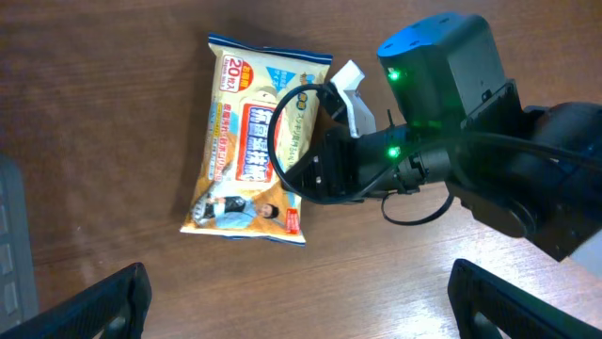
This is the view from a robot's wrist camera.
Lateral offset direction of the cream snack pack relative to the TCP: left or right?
left
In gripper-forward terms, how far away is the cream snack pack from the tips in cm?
20.3
